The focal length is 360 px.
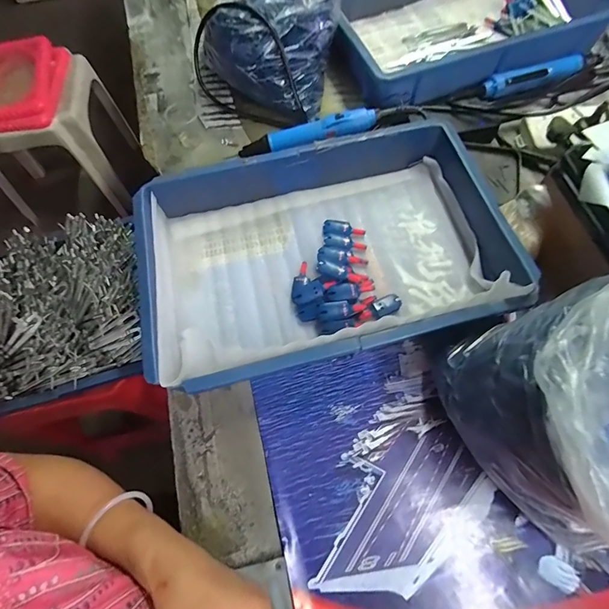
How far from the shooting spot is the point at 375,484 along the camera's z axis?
383 mm

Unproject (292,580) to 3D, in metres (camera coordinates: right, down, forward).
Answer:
(-0.011, 0.268, 0.348)

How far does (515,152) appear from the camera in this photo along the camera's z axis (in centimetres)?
53.1

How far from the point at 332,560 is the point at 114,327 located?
1.372 ft

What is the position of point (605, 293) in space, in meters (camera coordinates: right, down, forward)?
(0.225, -0.008, 0.267)

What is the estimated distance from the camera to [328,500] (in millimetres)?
379

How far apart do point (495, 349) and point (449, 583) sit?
0.757ft

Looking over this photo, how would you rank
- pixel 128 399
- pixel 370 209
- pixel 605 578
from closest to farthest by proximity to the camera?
1. pixel 605 578
2. pixel 370 209
3. pixel 128 399

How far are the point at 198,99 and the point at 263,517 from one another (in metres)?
0.645

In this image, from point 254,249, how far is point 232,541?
0.344 metres

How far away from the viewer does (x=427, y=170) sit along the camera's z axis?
1.707 ft

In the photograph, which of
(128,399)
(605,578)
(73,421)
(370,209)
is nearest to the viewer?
(605,578)

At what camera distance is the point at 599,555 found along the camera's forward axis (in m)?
0.341

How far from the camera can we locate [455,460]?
38.9cm

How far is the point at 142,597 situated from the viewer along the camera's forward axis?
264 millimetres

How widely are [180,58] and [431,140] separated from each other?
520mm

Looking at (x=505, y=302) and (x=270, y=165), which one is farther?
(x=270, y=165)

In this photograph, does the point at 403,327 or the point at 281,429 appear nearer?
the point at 403,327

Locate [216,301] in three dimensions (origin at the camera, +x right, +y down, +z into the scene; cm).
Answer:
(-11.4, -0.4, 46.6)

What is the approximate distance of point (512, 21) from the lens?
0.628 metres

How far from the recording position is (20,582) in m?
0.216

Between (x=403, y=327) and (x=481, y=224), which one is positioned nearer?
(x=403, y=327)

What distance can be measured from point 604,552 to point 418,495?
17.0 cm
